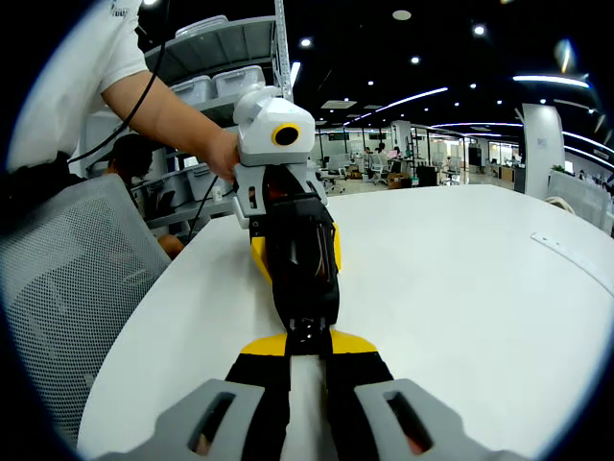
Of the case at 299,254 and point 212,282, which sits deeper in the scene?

point 212,282

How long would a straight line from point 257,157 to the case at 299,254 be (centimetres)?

12.9

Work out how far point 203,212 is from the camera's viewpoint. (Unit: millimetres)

949

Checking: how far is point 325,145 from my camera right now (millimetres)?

5280

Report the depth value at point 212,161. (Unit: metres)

0.237

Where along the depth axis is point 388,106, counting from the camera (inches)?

175.7

